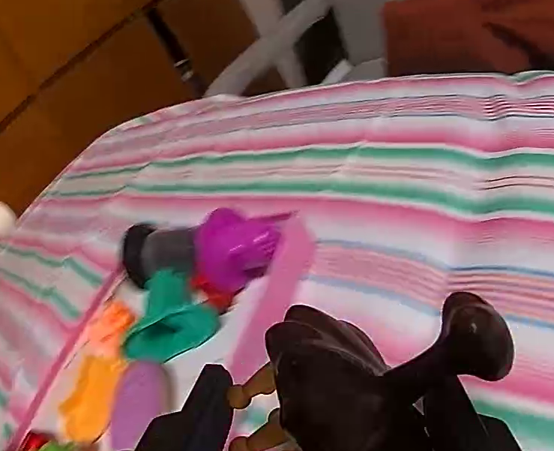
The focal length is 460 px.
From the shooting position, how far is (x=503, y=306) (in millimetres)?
212

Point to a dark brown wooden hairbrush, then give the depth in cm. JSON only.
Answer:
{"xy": [353, 403], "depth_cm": 9.2}

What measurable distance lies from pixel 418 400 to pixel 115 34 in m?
1.222

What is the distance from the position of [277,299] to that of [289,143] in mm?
213

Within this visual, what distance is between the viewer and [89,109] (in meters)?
1.057

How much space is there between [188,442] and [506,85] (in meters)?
0.387

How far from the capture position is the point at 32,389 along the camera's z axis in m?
0.369

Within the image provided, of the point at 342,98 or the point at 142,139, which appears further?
the point at 142,139

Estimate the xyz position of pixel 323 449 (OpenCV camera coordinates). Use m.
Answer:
(0.009, 0.047, 0.088)

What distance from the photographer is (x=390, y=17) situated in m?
0.411

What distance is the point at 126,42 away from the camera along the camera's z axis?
1118mm

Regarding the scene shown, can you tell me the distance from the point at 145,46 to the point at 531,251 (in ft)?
3.874

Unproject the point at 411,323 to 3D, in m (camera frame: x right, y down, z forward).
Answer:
(0.073, 0.053, 0.239)

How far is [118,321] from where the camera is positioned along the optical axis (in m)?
0.344

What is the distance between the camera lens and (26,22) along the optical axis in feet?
2.939

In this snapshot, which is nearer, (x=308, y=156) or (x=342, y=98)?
(x=308, y=156)

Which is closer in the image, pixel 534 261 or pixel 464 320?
pixel 464 320

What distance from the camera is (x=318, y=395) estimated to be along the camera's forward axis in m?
0.094
